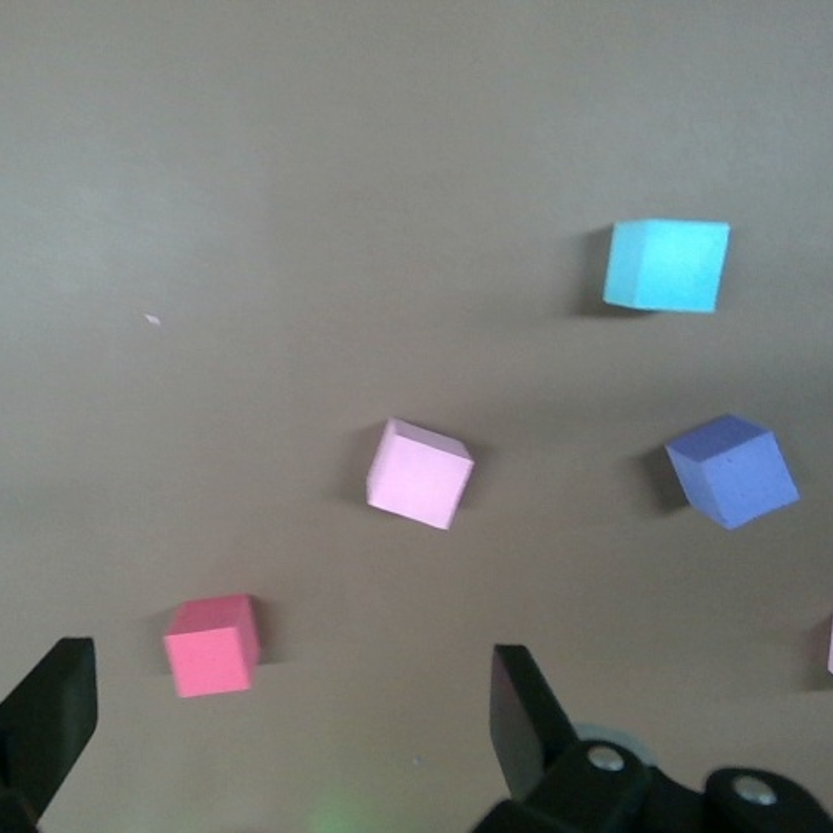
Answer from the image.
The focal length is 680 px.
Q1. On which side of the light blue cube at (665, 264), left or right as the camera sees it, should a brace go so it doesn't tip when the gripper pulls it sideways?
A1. left

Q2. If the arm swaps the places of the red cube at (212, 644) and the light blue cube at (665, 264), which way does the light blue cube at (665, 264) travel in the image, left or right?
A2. left

